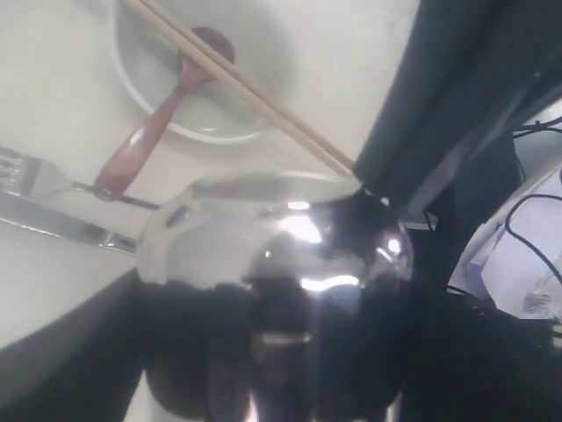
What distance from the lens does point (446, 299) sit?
97 millimetres

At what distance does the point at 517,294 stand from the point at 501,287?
22mm

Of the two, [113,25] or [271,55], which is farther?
[271,55]

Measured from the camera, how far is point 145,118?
309 mm

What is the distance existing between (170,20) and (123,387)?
224 millimetres

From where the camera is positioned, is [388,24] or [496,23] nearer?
[496,23]

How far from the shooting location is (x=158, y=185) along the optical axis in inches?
11.88

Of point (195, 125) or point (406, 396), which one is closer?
point (406, 396)

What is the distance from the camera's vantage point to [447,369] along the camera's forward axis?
3.49 inches

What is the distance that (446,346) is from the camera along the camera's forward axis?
89 mm

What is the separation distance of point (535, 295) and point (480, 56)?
472 mm

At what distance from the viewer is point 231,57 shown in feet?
1.076

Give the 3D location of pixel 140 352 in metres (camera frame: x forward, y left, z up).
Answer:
(0.103, 0.033, -0.038)

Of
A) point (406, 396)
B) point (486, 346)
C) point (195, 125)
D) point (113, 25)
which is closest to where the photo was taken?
point (486, 346)

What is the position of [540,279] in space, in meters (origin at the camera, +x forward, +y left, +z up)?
(0.479, -0.286, -0.096)

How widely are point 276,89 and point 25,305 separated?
0.213m

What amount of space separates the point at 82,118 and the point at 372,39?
0.911 feet

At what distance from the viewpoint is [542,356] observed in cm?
7.4

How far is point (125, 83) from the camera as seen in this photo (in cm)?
26.2

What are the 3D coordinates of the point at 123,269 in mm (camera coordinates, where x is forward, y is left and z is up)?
(279, 100, -50)

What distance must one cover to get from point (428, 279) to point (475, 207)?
0.320 ft

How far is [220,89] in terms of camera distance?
328mm

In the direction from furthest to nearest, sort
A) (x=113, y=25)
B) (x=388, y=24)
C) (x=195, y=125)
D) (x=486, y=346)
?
(x=388, y=24) → (x=195, y=125) → (x=113, y=25) → (x=486, y=346)
